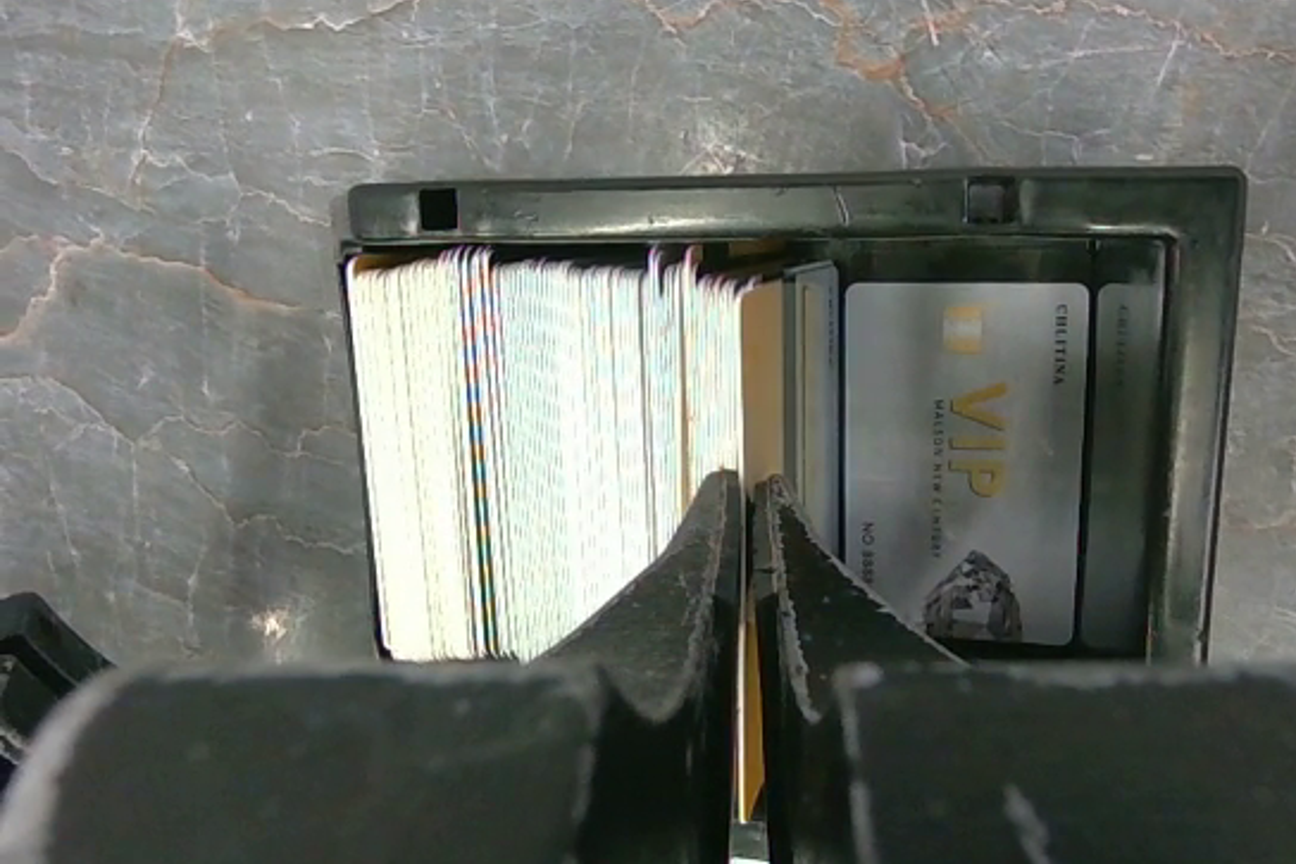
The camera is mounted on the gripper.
Input: longest dimension the white VIP card seen at (966, 372)
A: 118 mm
B: 172 mm
C: 56 mm
D: 81 mm
Output: D
Input: What width must the gripper clear to close on the white VIP card seen at (966, 372)?
A: 79 mm
B: 52 mm
Output: B
